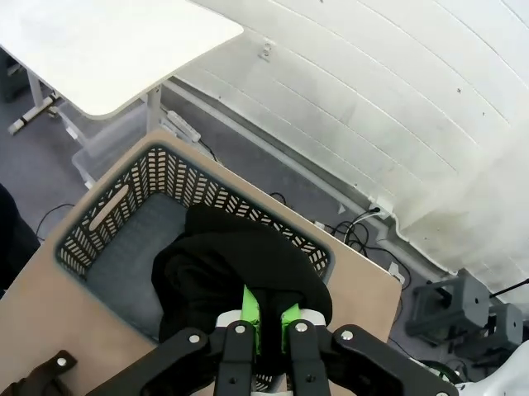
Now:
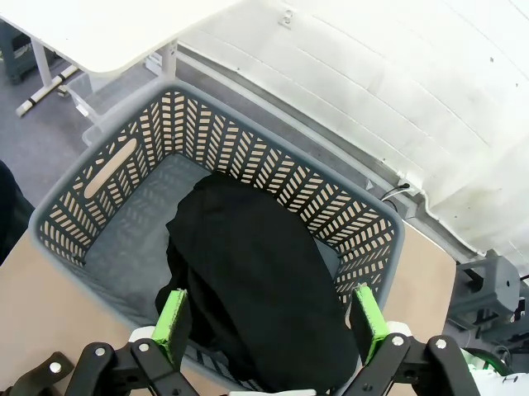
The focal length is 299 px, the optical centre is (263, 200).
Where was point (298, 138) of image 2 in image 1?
[275, 164]
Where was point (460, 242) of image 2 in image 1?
[431, 262]
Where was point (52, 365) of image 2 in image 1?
[59, 359]
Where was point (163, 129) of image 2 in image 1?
[149, 175]
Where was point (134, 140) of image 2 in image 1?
[126, 186]
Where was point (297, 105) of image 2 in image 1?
[275, 133]
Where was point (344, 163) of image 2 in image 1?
[318, 189]
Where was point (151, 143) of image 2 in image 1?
[140, 186]
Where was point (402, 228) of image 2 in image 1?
[334, 258]
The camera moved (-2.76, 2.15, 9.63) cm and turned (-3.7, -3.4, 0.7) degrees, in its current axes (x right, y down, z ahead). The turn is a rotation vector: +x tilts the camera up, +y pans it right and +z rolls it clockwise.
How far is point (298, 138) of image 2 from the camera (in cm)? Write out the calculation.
Same point in image 1: (275, 164)
Lens distortion: small
Corrected for the turn = (275, 164) rotated by (3.7, 3.4, -0.7) degrees = (292, 144)
Shift in x = 292 - 298 = -6 px, too small to triangulate
Depth ≈ 163.7 cm
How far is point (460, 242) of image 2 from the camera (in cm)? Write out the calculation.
Same point in image 1: (431, 262)
Lens distortion: too large to triangulate
Depth ≈ 155.4 cm
